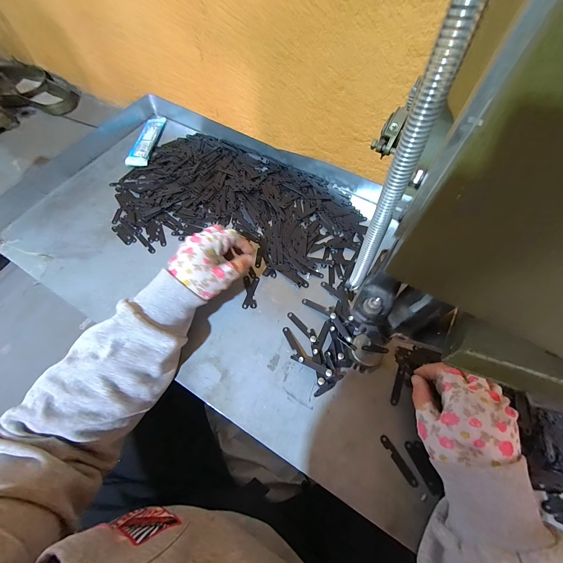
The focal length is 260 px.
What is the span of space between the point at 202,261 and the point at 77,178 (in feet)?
1.256

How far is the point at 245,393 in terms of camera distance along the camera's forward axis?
1.035 feet

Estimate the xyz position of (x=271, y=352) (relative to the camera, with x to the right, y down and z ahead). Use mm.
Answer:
(-13, 91, 340)

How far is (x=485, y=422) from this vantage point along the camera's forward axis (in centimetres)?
22.8

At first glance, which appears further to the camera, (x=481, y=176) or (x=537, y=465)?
(x=537, y=465)

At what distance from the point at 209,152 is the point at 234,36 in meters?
1.001

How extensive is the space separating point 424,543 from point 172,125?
76.4 cm

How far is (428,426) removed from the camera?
0.254 metres

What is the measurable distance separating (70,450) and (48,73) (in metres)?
2.650

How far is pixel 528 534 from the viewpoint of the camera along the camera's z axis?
195mm

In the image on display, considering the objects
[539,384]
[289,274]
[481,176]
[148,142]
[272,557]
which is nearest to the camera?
[481,176]

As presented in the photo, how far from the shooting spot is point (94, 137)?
518mm

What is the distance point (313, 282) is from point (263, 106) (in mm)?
1269

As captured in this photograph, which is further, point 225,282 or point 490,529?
point 225,282

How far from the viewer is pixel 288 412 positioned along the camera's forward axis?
0.308 m

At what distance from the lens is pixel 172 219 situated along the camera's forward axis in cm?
44.1

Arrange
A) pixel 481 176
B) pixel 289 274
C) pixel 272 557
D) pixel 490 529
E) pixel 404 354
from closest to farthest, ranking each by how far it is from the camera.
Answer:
pixel 481 176
pixel 490 529
pixel 272 557
pixel 404 354
pixel 289 274

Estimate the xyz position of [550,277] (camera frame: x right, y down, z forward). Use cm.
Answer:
(9.0, -0.1, 8.8)

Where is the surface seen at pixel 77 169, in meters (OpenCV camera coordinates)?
(-0.385, -0.211, 0.498)

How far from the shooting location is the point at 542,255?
0.083m

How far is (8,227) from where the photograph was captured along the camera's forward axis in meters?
0.435

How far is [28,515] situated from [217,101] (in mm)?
1616

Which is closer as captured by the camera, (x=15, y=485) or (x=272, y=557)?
(x=15, y=485)
